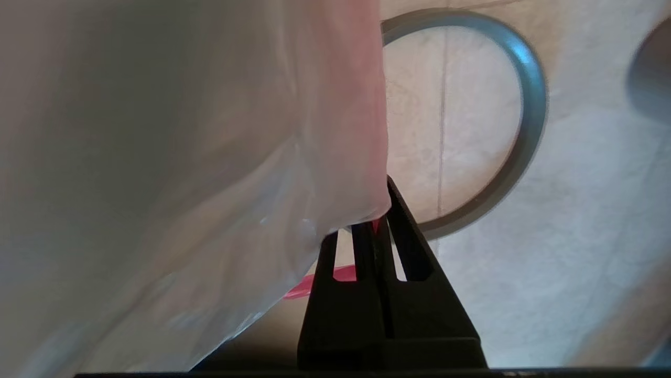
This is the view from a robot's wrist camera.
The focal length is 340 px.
Is the spot at (218,133) at less than 500 mm from the camera? True or false?
Answer:
True.
Distance of the spot at (438,236) relative to the spot at (218,133)? [mm]
Answer:
297 mm.
I need the actual distance from the spot at (393,19) to the spot at (491,203), not the on-screen one. [mm]
Answer:
253 mm.
For my depth test, please say which of the spot at (582,60) and the spot at (550,284) is the farther object.
Answer:
The spot at (550,284).
Would you say the spot at (491,203) is behind the spot at (393,19), depth-wise, from the camera's view? True or false?
Answer:
True.
